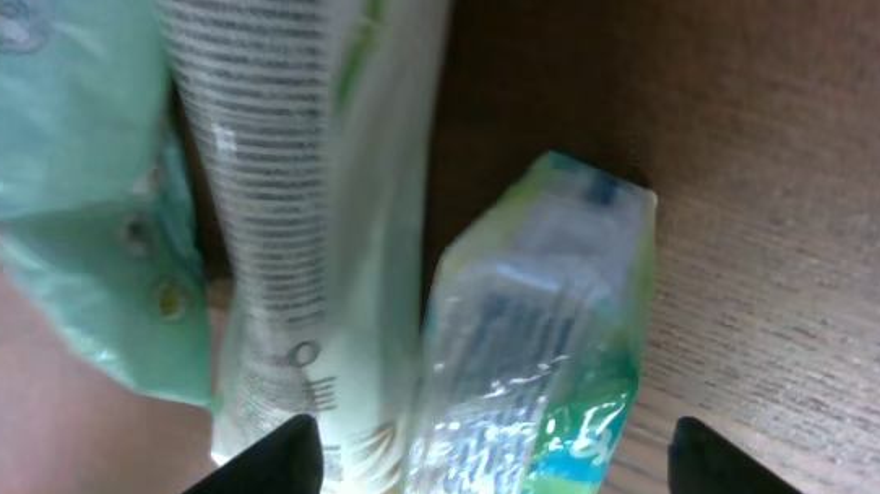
**If the pale teal pouch at (59, 156) is towed to the left on screen, is it being pulled toward the white tube at (304, 174)?
(A) no
(B) yes**
(A) no

**If this photo were printed on thin paper and viewed through the back against a light, would the pale teal pouch at (59, 156) appear to the right or left of the white tube at (304, 174)?
(A) left
(B) right**
(B) right

